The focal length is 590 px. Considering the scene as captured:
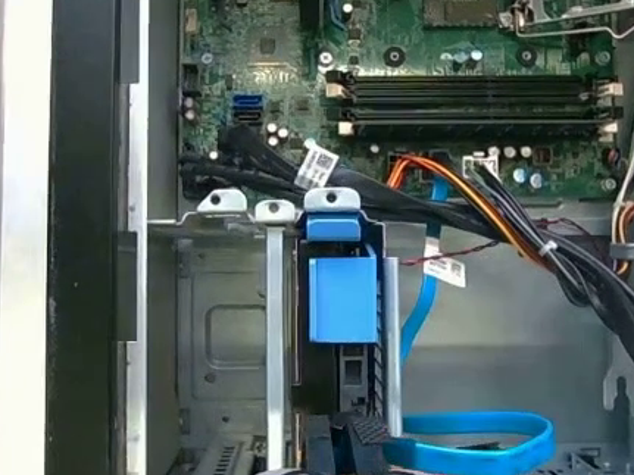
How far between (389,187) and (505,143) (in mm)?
102

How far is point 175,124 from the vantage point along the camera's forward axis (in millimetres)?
308

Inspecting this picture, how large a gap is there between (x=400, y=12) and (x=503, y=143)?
0.309ft

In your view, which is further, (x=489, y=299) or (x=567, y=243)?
(x=489, y=299)

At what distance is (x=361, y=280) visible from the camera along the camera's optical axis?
0.181m

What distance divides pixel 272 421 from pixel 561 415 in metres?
0.225

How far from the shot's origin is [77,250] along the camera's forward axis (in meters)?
0.163

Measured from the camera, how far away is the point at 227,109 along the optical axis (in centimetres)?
32.1

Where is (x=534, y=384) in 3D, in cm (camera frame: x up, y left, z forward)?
(-8.5, -12.5, 33.9)

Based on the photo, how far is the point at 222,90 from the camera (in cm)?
32.2

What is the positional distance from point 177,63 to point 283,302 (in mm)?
183

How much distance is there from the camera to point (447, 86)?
0.318 m

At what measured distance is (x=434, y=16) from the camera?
32.6 centimetres

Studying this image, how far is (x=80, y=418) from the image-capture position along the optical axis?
0.162 meters

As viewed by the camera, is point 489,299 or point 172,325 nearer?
point 172,325

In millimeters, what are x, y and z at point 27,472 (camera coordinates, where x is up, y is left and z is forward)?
(-135, 166, 331)

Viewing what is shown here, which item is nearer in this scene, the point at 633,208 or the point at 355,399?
the point at 355,399

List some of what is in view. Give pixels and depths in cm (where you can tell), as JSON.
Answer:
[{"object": "disk", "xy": [343, 291], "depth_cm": 18.1}, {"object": "metal drive cage", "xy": [221, 330], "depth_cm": 33.3}, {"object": "blue flat cable", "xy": [471, 459]}]
